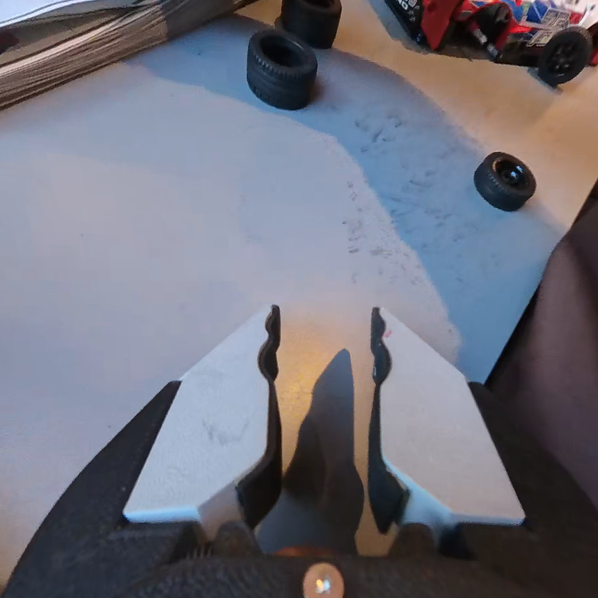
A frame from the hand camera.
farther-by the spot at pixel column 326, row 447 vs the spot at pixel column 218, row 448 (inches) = 2.8
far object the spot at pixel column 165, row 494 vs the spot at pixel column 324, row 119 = spot at pixel column 324, row 119
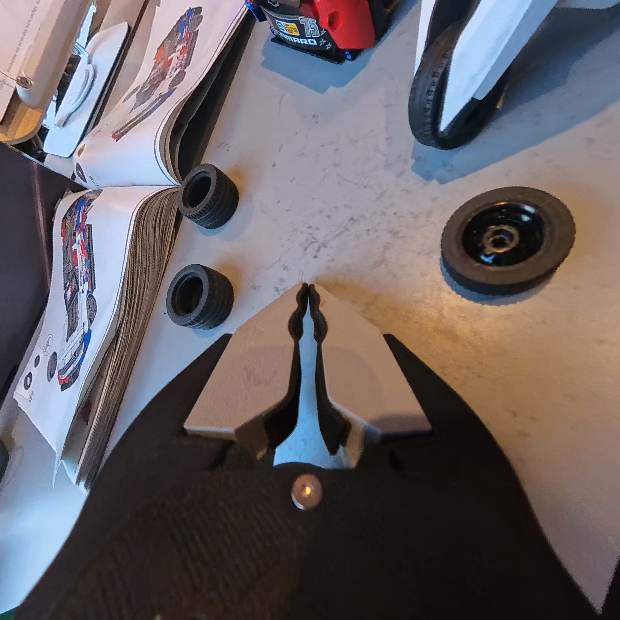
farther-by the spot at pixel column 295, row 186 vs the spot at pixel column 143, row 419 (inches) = 4.4
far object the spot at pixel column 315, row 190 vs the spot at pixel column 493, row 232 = spot at pixel column 315, row 190
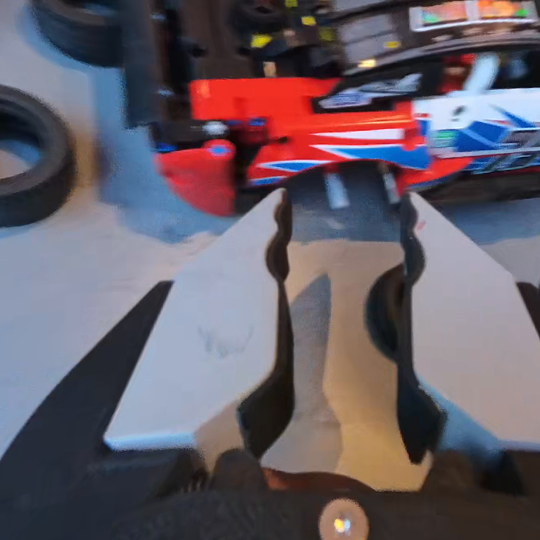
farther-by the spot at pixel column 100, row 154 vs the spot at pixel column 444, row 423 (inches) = 4.4
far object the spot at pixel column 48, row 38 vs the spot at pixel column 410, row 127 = spot at pixel column 48, row 38
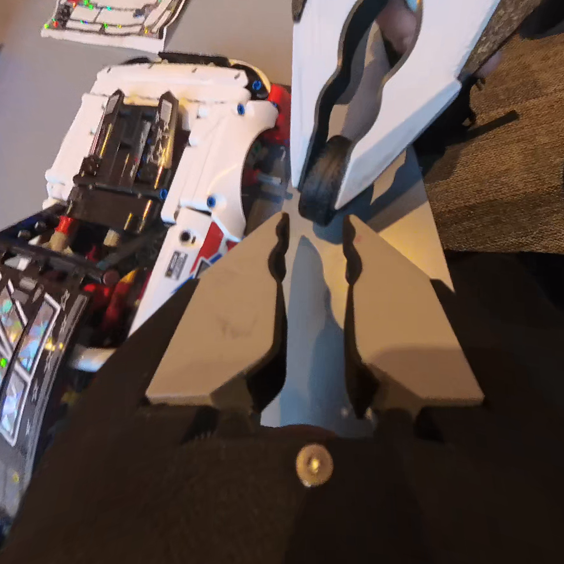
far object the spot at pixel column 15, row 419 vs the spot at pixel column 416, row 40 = spot at pixel column 15, row 419
